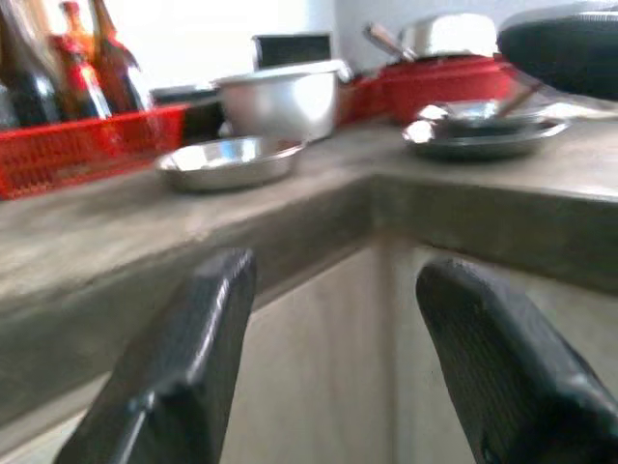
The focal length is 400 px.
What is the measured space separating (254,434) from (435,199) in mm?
308

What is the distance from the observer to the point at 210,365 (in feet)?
0.204

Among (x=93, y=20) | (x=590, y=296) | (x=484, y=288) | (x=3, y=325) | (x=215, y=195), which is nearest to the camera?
(x=484, y=288)

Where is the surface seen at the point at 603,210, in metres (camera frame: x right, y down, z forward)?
(0.226, -0.019, 0.302)

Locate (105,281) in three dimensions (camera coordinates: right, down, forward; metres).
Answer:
(-0.142, 0.032, 0.268)

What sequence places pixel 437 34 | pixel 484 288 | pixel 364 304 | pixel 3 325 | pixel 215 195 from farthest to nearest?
pixel 437 34 → pixel 364 304 → pixel 215 195 → pixel 3 325 → pixel 484 288

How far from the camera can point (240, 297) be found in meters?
0.084

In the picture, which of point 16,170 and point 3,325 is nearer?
point 3,325

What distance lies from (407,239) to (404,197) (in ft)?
0.166

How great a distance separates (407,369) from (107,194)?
1.515ft

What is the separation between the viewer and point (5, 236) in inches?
14.70

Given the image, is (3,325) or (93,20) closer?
(3,325)

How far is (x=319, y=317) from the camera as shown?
1.432 ft

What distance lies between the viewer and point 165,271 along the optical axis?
0.292 meters

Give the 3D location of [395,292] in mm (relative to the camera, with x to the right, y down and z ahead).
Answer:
(108, 75, 510)

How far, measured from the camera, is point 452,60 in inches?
27.00

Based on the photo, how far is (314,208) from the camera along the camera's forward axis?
0.387 meters

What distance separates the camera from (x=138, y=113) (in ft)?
1.868

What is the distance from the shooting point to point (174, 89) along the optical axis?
84.6 cm

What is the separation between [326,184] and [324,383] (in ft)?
0.792

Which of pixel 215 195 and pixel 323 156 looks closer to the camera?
pixel 215 195

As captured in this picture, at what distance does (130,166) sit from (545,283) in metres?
0.570
